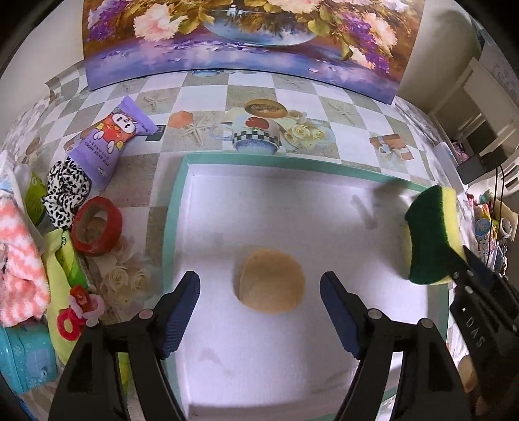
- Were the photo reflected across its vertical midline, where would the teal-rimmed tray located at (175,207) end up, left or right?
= right
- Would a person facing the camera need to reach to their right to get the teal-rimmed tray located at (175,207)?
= yes
